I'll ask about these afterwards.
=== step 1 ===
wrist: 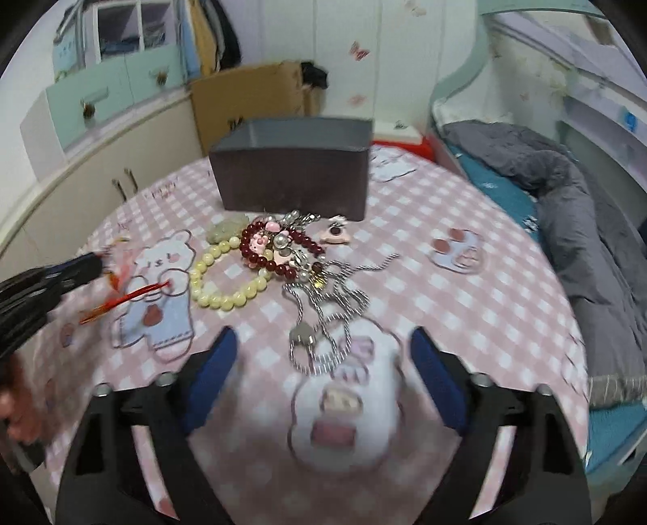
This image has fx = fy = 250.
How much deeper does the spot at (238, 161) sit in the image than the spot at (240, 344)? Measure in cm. around 5.0 centimeters
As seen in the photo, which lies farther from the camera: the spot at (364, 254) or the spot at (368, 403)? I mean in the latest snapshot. the spot at (364, 254)
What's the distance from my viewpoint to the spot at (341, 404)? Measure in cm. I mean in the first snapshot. around 11.8 centimeters
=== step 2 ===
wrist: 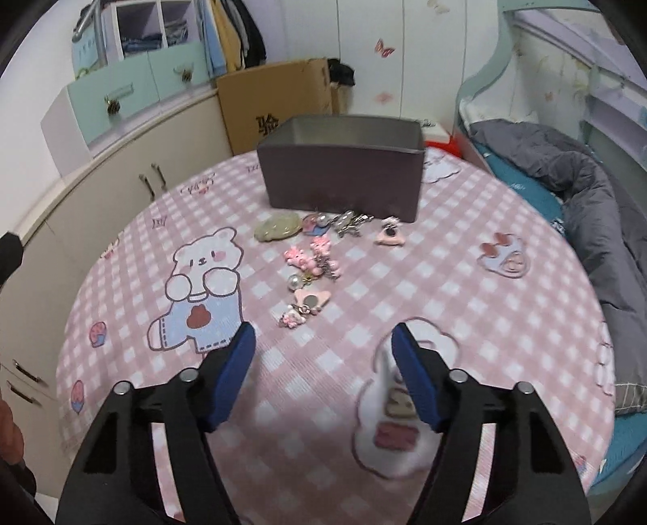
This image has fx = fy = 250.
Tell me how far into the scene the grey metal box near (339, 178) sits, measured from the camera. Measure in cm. around 19.7 centimeters
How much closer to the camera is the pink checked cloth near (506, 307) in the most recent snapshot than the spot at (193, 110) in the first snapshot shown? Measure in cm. 72.8 centimeters
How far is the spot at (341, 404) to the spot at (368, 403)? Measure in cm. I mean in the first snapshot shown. around 1.4 centimeters
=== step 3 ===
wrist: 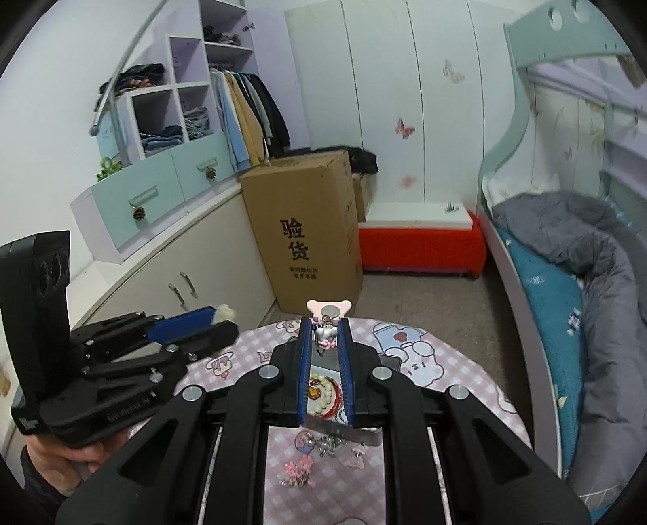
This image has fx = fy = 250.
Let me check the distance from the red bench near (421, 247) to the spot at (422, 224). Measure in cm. around 13.1 centimeters
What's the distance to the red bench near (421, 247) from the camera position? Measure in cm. around 134.4 centimeters
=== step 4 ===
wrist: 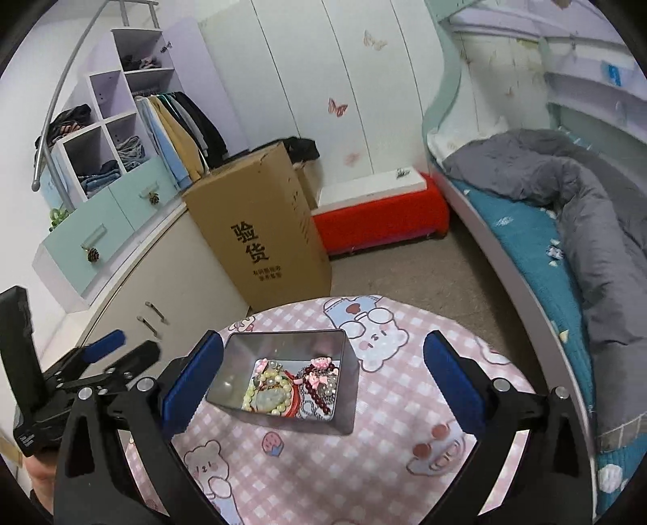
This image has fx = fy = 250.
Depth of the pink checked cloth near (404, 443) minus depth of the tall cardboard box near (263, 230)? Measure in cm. around -86.9 centimeters
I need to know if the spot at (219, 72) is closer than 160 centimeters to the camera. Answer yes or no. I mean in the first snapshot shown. yes
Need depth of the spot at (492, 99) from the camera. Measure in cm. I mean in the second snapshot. around 108.1 centimeters
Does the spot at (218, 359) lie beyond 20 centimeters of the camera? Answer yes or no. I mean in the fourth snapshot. no
